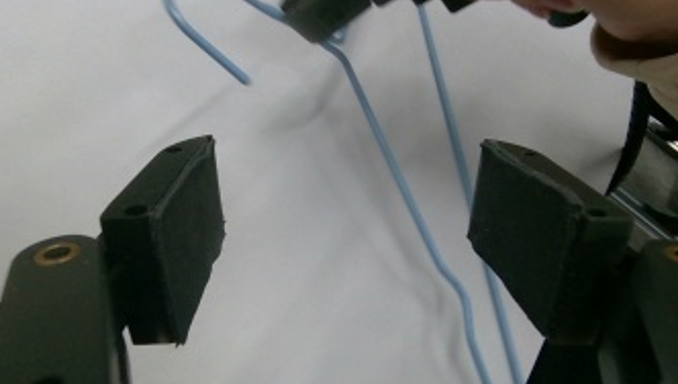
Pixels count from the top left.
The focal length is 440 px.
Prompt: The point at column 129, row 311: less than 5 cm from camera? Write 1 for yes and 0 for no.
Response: 0

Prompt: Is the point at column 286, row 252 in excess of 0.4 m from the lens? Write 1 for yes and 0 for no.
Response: 0

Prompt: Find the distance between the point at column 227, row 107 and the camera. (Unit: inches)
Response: approximately 10.2 in

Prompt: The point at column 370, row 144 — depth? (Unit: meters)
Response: approximately 0.280 m

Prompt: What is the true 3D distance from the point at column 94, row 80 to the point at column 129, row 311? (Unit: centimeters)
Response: approximately 20.4 cm

